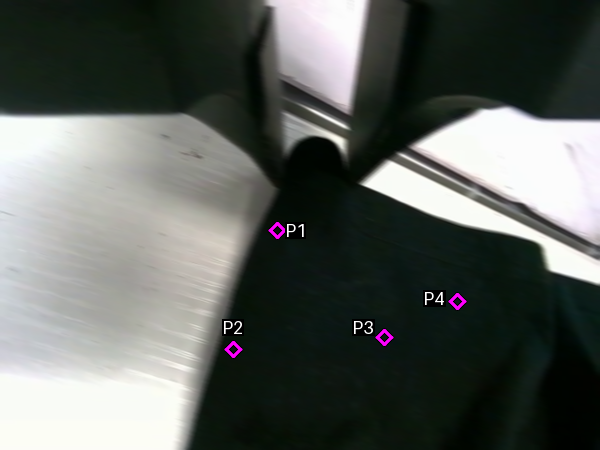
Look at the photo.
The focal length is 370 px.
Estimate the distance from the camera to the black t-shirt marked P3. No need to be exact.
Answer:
Roughly 0.13m from the viewpoint.
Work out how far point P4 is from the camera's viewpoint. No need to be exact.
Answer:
About 0.15m from the camera.
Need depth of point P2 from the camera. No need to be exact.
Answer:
0.11m, roughly.
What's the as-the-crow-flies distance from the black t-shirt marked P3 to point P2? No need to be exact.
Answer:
I'd say 0.05m.
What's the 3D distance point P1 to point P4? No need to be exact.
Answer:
That's roughly 0.08m.
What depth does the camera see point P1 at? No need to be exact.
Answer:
Around 0.13m.
